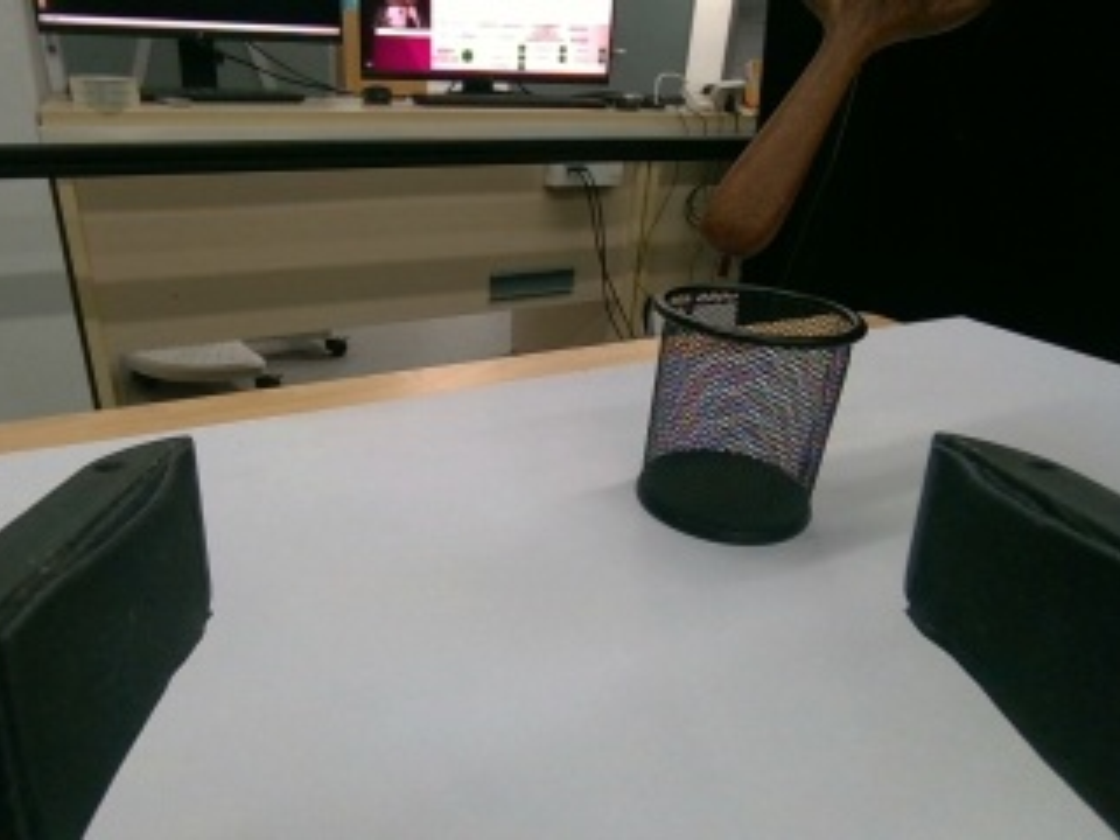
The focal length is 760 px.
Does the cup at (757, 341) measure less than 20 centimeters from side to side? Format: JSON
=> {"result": true}
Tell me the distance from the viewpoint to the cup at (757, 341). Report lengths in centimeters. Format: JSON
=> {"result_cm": 29.8}
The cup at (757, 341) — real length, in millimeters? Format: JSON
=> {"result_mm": 122}
